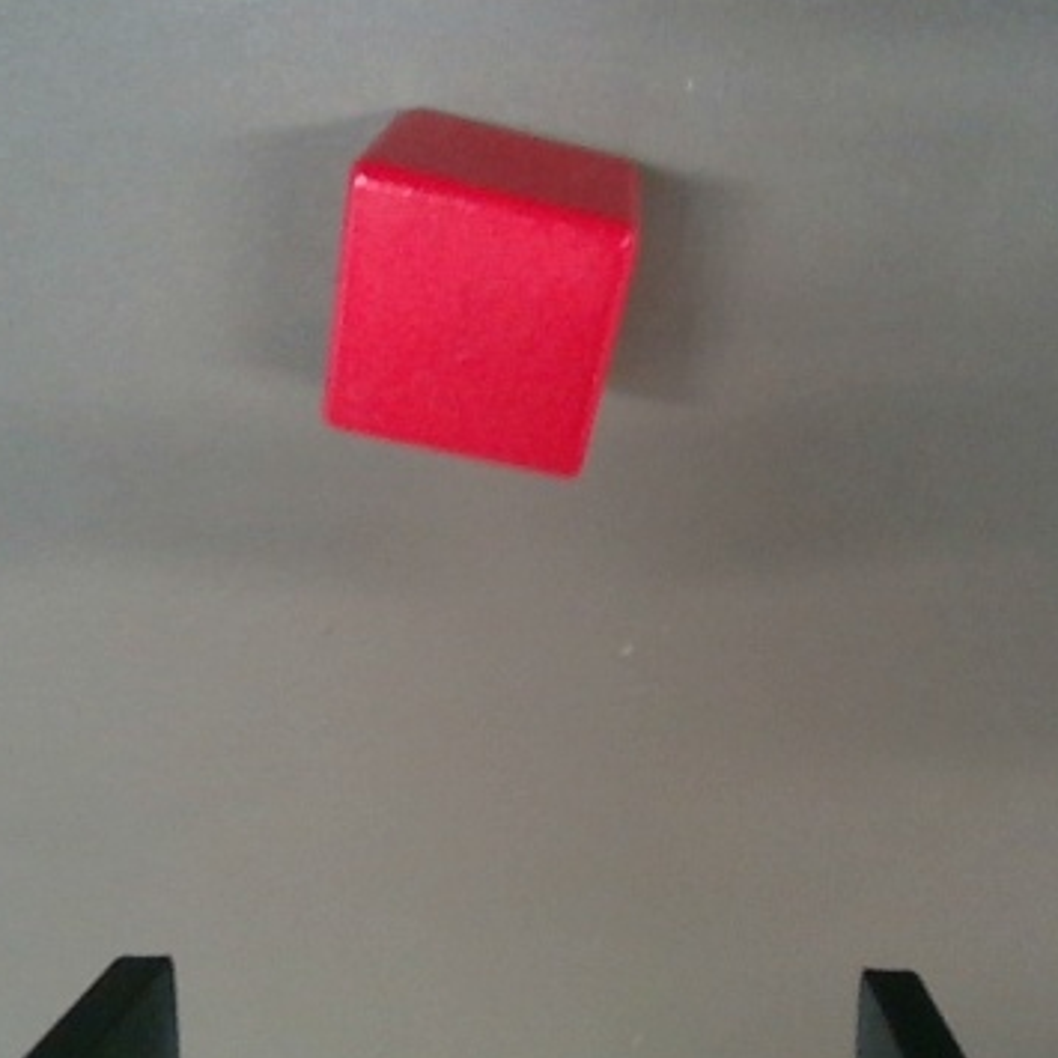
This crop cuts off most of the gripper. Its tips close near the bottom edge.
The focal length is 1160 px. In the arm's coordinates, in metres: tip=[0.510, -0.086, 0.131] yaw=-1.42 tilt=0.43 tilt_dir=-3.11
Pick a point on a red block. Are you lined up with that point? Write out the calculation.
Red block: at (493, 236)
Spot straight below the gripper: (576, 554)
Error right in the image ≈ -0.010 m
Error up in the image ≈ 0.090 m
Image right, in the arm's axes = (cos(yaw), sin(yaw)) = (cos(-1.42), sin(-1.42)) = (0.150, -0.989)
Image up, in the arm's axes = (-sin(yaw), cos(yaw)) = (0.989, 0.150)
Move = error right × image right + error up × image up = -0.010 × (0.150, -0.989) + 0.090 × (0.989, 0.150) = (0.088, 0.023) m
New position = tip + move = (0.510, -0.086) + (0.088, 0.023) = (0.598, -0.063) m
Distance to move = √(0.088² + 0.023²) = 0.091 m
Lined up (within 0.02 m)? 0.091 ≥ 0.02, so no
